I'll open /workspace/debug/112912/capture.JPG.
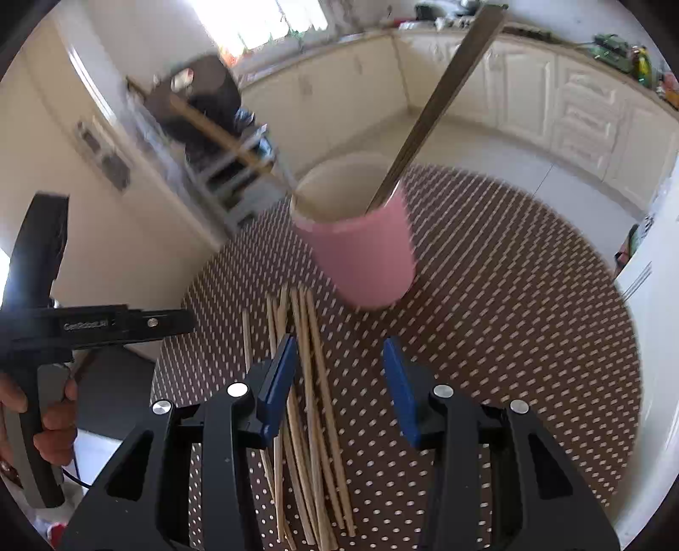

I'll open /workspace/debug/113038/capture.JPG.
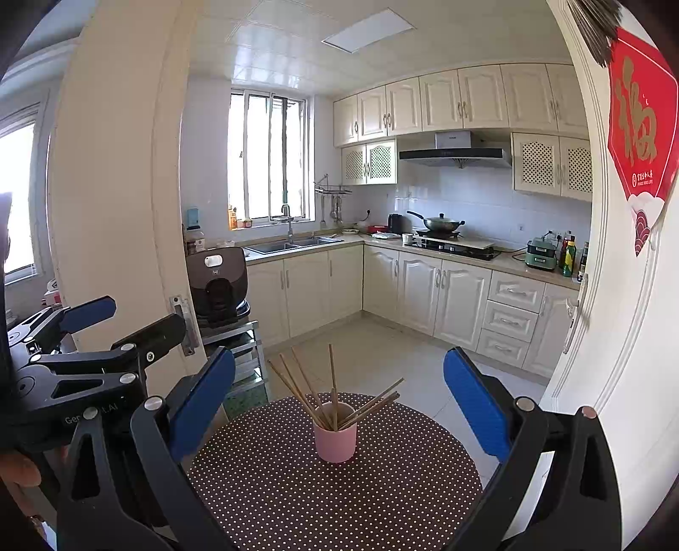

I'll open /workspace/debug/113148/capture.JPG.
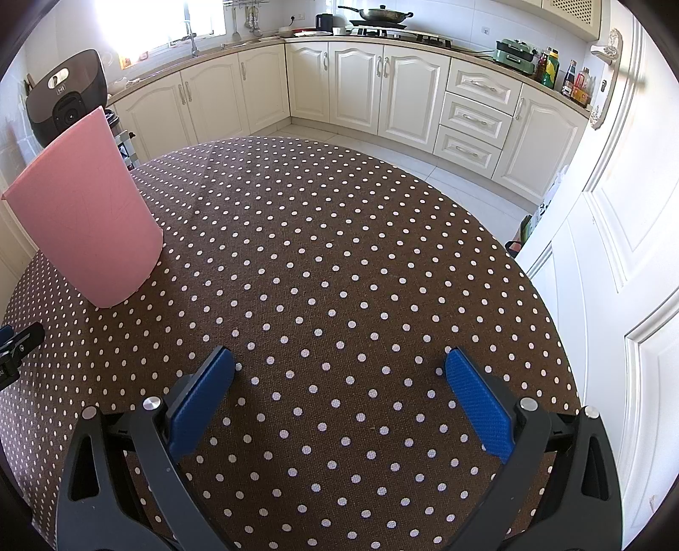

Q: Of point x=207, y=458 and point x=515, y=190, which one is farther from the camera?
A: point x=515, y=190
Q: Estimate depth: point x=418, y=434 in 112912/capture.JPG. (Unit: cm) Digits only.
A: 6.2
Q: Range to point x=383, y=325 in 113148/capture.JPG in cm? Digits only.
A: 13.2
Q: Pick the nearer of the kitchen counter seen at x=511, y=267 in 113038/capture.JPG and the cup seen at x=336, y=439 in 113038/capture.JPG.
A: cup
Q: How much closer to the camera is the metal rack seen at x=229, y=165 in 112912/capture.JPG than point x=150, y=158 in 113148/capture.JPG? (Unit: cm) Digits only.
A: 32.3
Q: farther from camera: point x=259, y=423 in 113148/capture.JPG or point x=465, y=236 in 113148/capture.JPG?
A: point x=465, y=236 in 113148/capture.JPG
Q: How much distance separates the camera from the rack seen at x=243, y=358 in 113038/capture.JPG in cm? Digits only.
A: 108.9
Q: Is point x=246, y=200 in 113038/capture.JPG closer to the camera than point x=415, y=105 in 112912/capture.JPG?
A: No
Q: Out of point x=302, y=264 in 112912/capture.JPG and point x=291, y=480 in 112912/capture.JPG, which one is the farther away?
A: point x=302, y=264 in 112912/capture.JPG
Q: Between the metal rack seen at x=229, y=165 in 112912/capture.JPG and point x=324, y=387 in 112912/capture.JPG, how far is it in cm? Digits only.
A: 80.6
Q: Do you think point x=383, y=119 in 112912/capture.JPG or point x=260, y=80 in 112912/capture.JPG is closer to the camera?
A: point x=260, y=80 in 112912/capture.JPG
